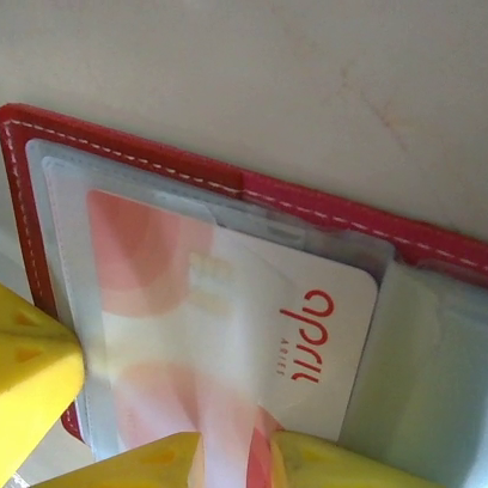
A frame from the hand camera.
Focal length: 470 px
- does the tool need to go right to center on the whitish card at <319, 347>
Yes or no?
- Yes.
